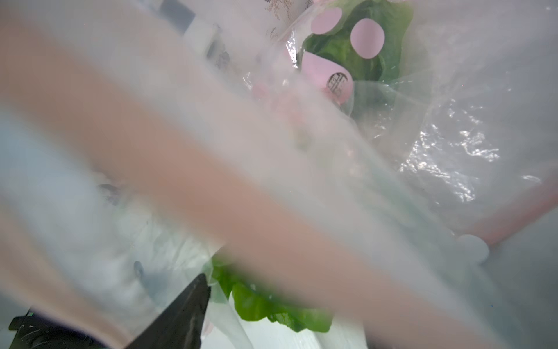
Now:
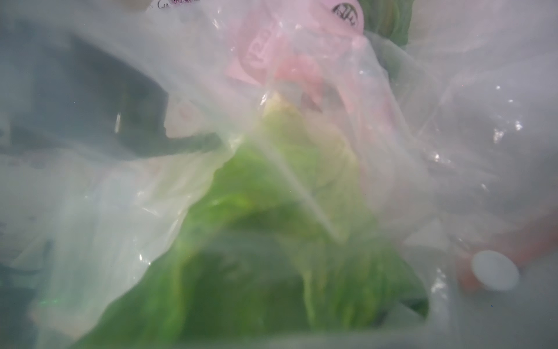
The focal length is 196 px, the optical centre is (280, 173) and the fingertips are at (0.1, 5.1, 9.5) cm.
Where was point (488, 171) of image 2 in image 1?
[471, 174]
